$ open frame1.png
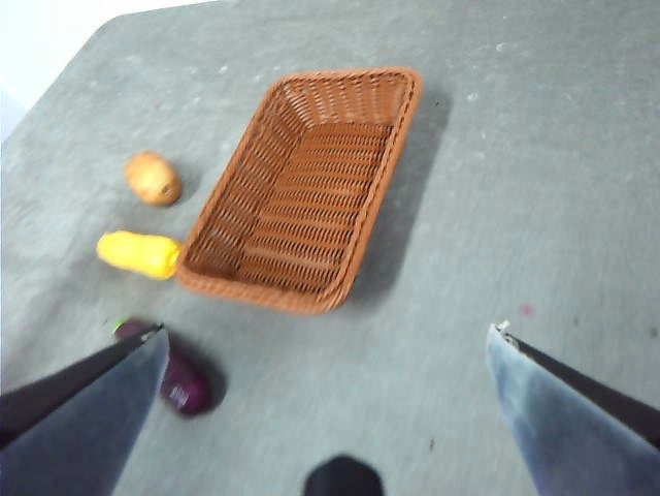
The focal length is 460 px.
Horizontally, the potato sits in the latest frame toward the left.
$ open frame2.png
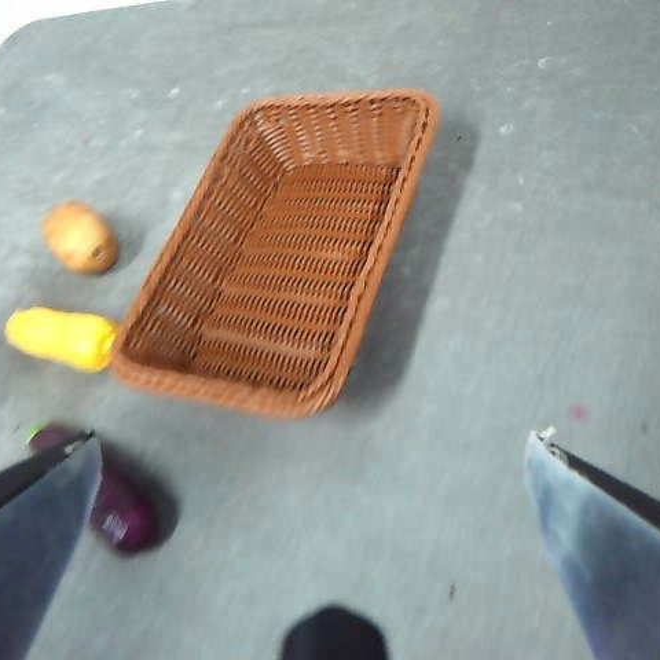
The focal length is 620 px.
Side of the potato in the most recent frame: left.
